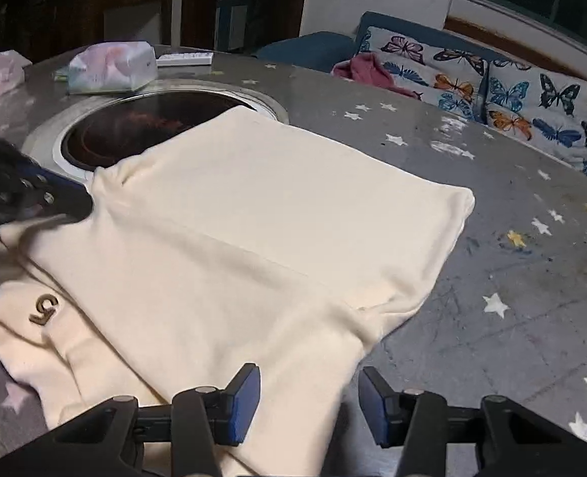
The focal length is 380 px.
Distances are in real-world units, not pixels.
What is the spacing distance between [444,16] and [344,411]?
209.2 cm

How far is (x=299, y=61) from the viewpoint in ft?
4.21

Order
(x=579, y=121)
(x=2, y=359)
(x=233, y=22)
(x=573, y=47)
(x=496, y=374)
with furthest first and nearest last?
(x=233, y=22) > (x=573, y=47) > (x=579, y=121) > (x=496, y=374) > (x=2, y=359)

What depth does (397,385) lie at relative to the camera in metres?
0.19

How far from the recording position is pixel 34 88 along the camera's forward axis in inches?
20.72

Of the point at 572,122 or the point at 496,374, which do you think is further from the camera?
the point at 572,122

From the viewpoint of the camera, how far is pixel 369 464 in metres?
0.15

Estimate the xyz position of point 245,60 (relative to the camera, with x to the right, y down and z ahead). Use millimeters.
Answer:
(-91, -338, 650)

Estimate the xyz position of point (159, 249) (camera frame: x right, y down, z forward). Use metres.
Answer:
(-0.083, 0.006, 0.224)

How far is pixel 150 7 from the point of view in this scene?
2.13 meters

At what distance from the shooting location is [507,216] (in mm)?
338

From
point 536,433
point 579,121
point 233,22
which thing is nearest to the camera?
point 536,433

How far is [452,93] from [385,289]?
1.65 metres

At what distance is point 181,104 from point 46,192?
1.026ft

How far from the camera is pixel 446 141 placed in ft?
1.51

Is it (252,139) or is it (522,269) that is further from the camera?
(252,139)

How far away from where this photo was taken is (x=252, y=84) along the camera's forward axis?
536mm

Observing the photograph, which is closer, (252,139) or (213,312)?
(213,312)

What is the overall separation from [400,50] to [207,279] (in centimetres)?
176.3

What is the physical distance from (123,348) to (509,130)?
1.77 metres

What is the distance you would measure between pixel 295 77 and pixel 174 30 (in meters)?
2.19

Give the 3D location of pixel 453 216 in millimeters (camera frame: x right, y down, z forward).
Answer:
(134, -21, 298)

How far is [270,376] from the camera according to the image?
0.16 metres
